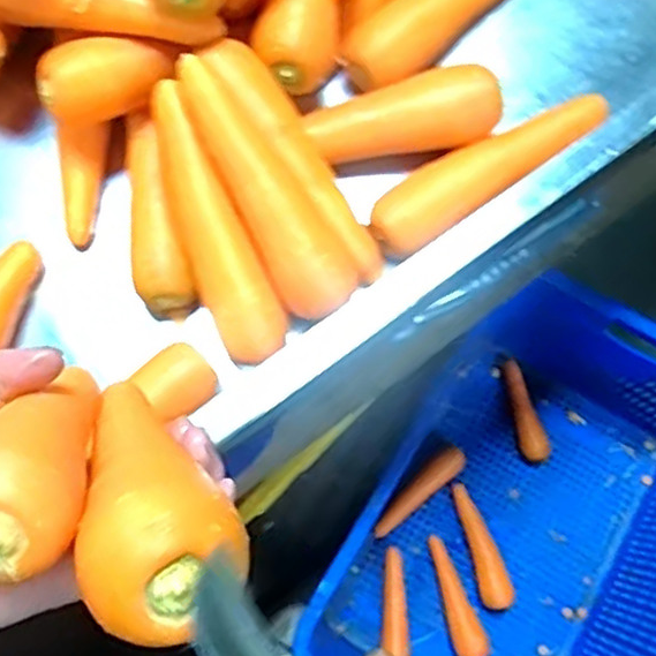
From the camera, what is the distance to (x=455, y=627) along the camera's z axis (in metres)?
1.18

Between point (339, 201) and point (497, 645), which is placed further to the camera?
point (497, 645)

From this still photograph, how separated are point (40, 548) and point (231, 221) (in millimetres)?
256

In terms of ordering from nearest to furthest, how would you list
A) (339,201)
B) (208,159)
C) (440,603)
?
(208,159) → (339,201) → (440,603)

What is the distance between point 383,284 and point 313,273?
1.93 inches

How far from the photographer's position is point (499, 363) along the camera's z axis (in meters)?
1.27

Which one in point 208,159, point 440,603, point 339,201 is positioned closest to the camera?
point 208,159

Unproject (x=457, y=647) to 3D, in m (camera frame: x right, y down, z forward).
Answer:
(0.191, 0.471, 1.171)

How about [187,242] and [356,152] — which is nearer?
[187,242]

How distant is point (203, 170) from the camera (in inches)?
17.61

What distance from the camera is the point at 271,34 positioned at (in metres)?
0.47

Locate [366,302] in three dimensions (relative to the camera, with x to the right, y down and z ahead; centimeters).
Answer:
(2.3, -1.6, 47.7)

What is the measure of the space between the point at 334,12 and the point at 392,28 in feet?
0.13

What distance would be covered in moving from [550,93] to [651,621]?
800 mm

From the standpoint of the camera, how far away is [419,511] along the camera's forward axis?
122.7 cm

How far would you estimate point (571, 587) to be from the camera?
47.63 inches

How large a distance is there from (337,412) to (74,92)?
474mm

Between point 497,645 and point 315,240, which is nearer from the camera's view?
point 315,240

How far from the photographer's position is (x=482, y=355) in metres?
1.26

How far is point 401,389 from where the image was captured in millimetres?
1261

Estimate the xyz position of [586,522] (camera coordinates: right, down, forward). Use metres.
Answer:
(0.403, 0.303, 1.232)

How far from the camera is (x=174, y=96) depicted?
0.45 m

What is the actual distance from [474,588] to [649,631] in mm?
255
